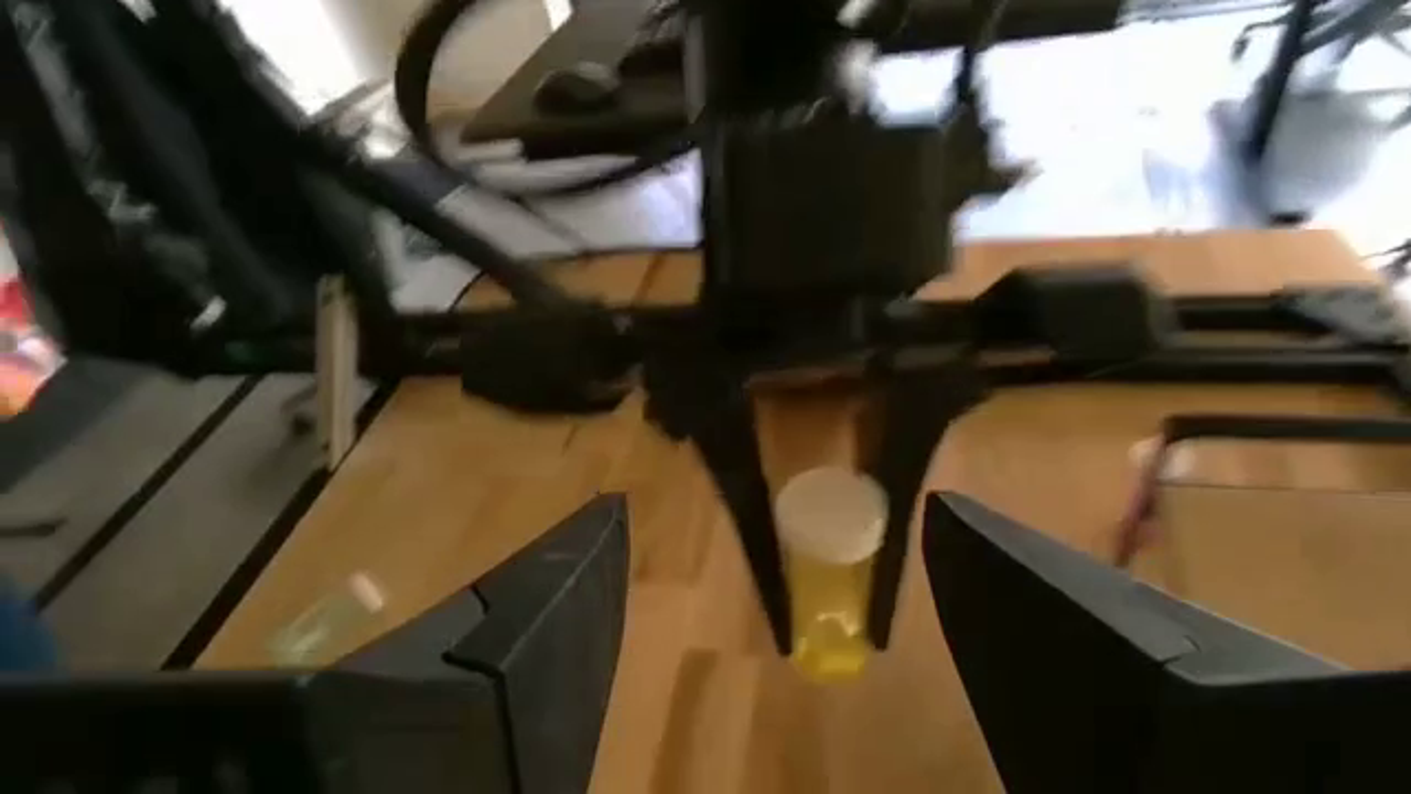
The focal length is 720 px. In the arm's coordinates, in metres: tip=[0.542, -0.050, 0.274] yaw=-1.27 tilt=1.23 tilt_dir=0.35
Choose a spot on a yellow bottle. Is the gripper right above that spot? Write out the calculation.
Yellow bottle: pixel (830, 503)
Spot straight below the gripper: below the picture
Error right in the picture: about 0.008 m
Error up in the picture: about 0.050 m
Picture right, in the arm's axes = (cos(yaw), sin(yaw)) = (cos(-1.27), sin(-1.27)) = (0.296, -0.955)
Picture up, in the arm's axes = (-sin(yaw), cos(yaw)) = (0.955, 0.296)
Move = error right * picture right + error up * picture up = 0.008 * (0.296, -0.955) + 0.050 * (0.955, 0.296) = (0.050, 0.007) m
New position = tip + move = (0.542, -0.050) + (0.050, 0.007) = (0.592, -0.043) m
Distance to move = sqrt(0.050^2 + 0.007^2) = 0.050 m
Lined up (within 0.02 m)? 0.050 >= 0.02, so no
